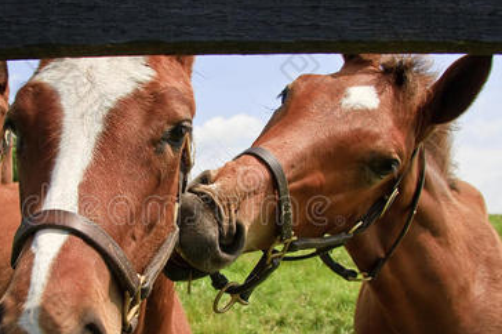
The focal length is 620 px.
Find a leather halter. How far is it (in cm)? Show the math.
Pixel: (312, 244)
Edges: (213, 280), (425, 178)
Size in the image = sqrt((425 - 213)^2 + (280 - 178)^2) = 235 px
True size: about 38.0 cm
Depth = focal length * true size / size in the image = 620 * 38.0 / 235 = 100.3 cm
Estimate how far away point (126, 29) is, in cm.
47.9
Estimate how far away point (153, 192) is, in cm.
80.3
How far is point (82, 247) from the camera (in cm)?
68.2
